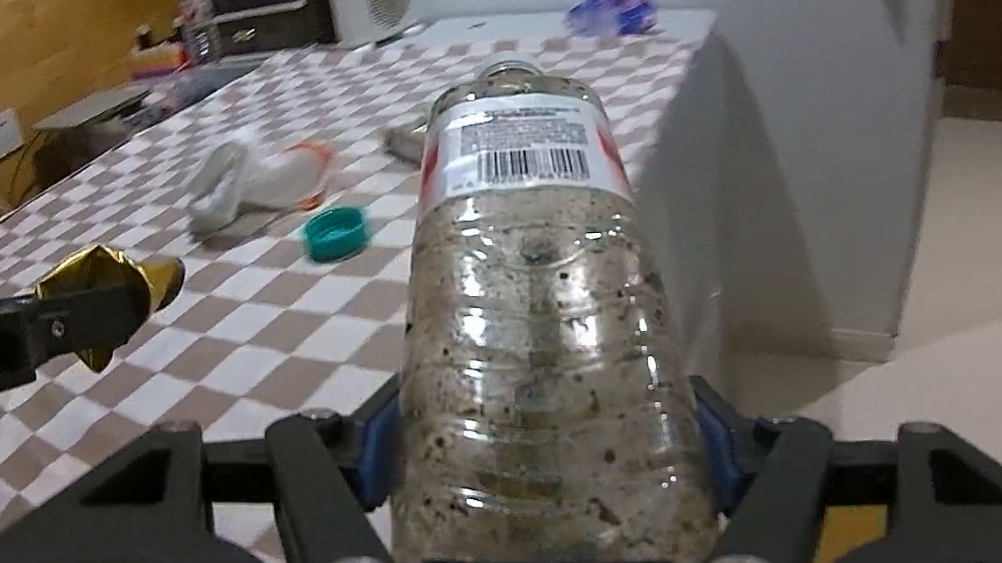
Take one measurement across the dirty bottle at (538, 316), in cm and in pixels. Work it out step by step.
Actual size ~ 5.1 cm
Edges: (407, 315), (671, 319)
Size in pixels = sqrt((671 - 407)**2 + (319 - 315)**2) = 264 px
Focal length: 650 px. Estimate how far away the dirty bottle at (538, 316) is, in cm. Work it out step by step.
Distance = focal length * actual size / size in pixels = 650 * 5.1 / 264 = 12.6 cm
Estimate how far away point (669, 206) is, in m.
0.64
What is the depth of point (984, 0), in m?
2.49
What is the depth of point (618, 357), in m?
0.11
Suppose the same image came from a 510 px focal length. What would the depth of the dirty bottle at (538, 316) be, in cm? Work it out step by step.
Distance = focal length * actual size / size in pixels = 510 * 5.1 / 264 = 9.9 cm
